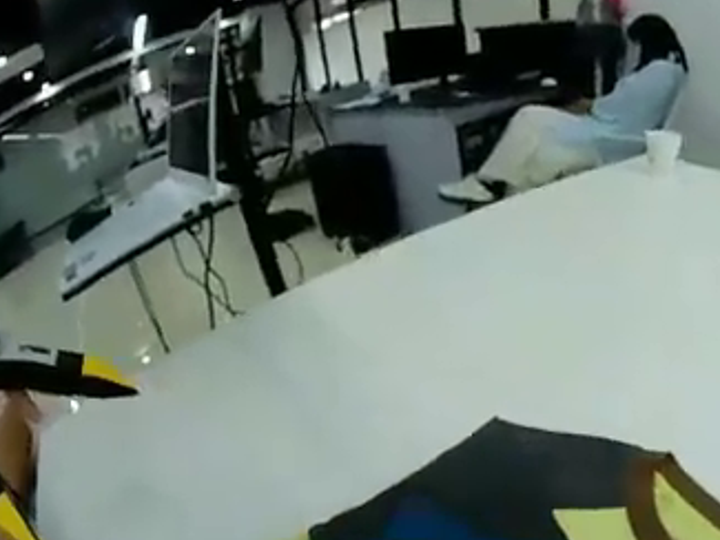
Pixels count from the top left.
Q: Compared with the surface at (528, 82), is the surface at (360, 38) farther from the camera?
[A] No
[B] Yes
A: B
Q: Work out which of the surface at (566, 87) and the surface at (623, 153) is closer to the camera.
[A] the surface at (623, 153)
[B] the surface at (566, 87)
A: A
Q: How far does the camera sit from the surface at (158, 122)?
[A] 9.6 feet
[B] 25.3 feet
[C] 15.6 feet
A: C
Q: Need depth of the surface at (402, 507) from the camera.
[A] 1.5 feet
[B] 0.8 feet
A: B
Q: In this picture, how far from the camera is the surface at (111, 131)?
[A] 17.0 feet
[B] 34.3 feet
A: A
